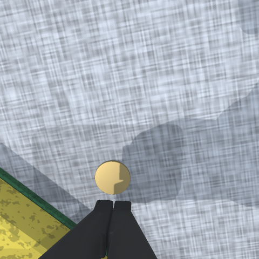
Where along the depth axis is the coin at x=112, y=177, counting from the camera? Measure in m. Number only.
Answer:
0.134
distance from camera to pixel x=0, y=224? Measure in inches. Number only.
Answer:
4.5
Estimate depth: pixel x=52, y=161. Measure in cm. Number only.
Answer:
13.7
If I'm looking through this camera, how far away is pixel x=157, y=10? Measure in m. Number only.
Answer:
0.116
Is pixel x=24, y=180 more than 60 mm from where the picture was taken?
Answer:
yes
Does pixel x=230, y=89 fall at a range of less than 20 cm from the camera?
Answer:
yes
